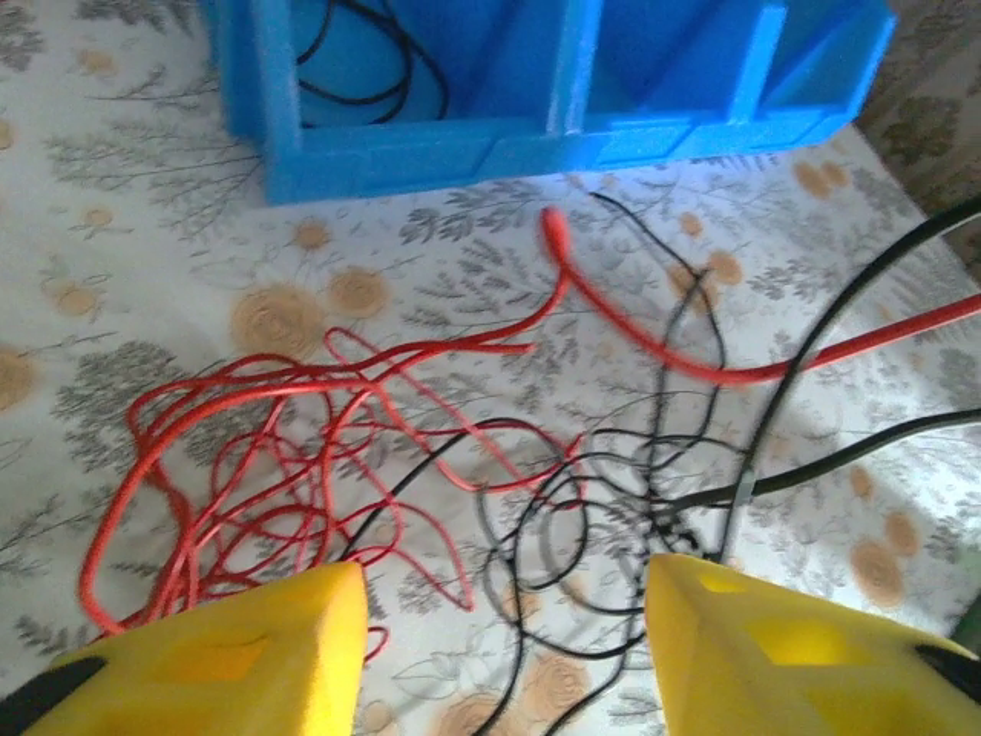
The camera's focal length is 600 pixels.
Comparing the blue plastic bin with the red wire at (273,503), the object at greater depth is the blue plastic bin.
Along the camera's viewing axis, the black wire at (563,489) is 11.4 inches out.
